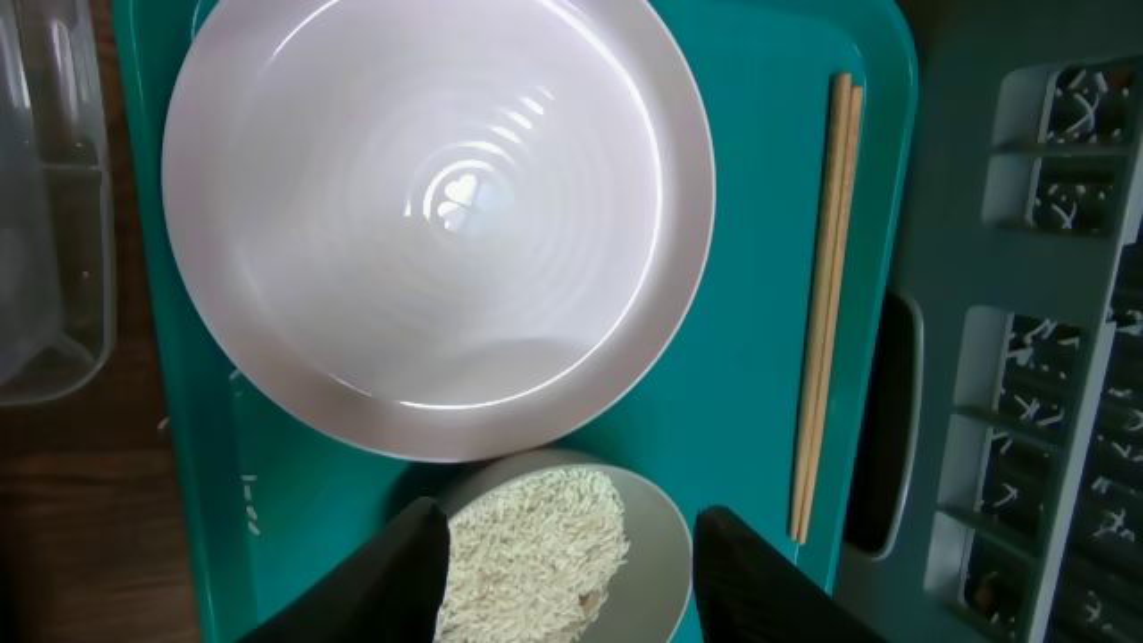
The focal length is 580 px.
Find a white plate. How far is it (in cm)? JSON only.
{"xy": [438, 158], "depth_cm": 20.7}
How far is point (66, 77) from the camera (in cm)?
16.5
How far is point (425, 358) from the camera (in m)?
0.22
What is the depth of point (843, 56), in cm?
25.7
